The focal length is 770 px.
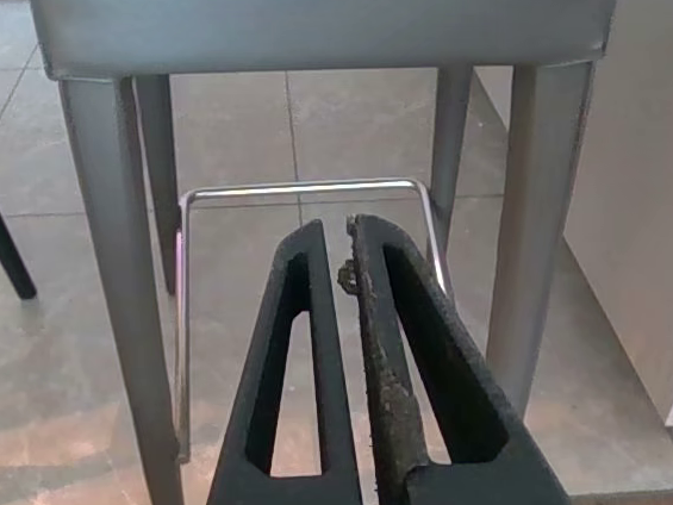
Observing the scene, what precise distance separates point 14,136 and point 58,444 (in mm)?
833

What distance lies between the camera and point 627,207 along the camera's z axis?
92.5cm

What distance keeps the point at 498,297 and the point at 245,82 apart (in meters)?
1.170

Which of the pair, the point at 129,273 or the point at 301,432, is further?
the point at 301,432

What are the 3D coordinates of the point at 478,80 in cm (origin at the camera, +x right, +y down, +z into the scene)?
(31.0, -38.2, 173.4)

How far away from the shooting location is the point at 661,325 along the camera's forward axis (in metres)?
0.851

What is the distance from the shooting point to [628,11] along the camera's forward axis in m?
0.894

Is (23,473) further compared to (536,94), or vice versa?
(23,473)

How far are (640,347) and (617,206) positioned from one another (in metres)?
0.170

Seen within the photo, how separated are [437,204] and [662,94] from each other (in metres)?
0.359

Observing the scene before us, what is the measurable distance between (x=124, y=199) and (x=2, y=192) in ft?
3.000

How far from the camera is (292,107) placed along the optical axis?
5.380 ft

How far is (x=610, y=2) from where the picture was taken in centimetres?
51.6

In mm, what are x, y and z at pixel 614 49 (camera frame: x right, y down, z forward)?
(326, -241, 934)

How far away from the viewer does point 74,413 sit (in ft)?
3.179

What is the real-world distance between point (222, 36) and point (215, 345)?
0.639m

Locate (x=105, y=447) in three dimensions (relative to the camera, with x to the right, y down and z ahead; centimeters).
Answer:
(-28.8, 24.1, 92.9)

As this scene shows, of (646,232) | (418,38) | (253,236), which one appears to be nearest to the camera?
(418,38)

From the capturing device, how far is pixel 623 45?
2.991 ft

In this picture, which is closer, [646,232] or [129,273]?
[129,273]

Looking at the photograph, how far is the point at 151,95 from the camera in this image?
0.944 m

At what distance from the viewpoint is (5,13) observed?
2.068m

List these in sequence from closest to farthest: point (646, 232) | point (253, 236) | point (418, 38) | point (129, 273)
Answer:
point (418, 38) < point (129, 273) < point (646, 232) < point (253, 236)
